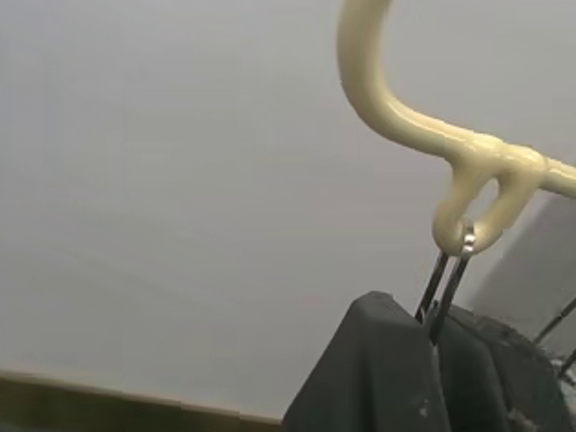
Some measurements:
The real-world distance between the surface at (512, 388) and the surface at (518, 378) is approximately 0.002 metres.
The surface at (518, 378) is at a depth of 0.075 metres.
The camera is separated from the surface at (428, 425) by 0.065 metres.
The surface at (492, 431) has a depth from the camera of 0.068 metres.
